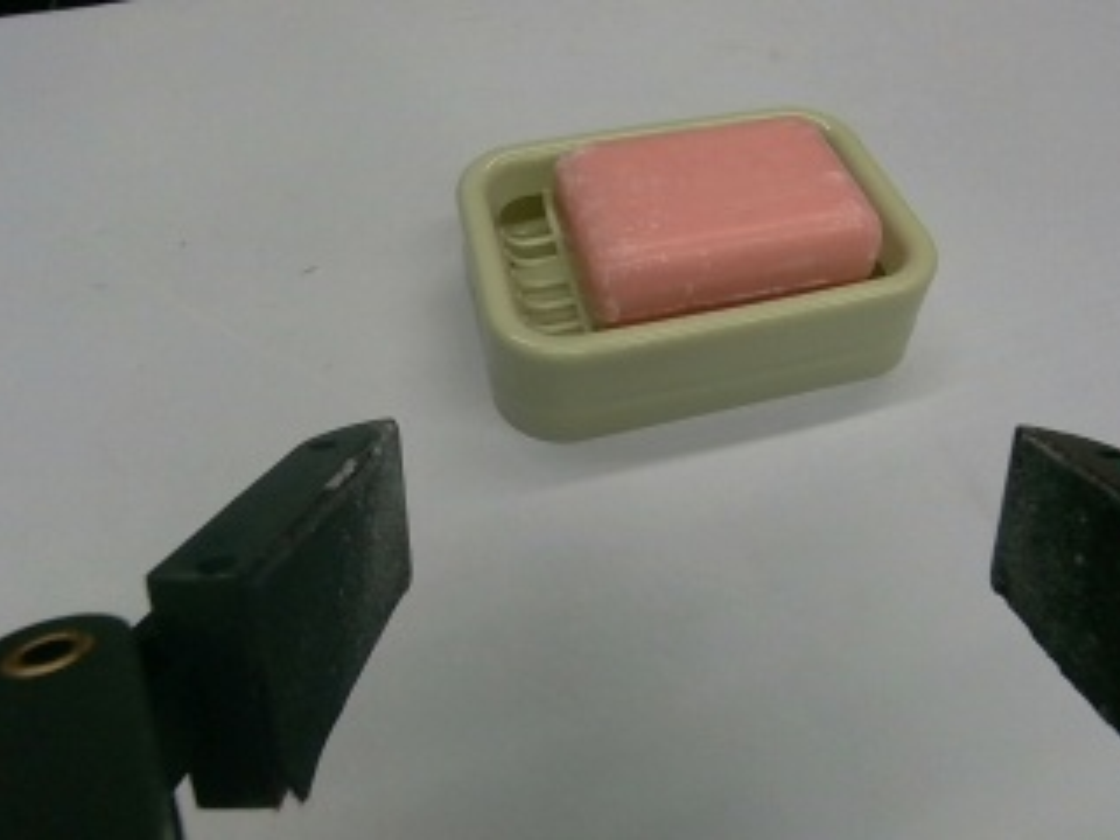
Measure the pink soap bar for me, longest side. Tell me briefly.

Around 7.8 cm, longest side.

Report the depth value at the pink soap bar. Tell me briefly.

Estimated at 18.8 cm.

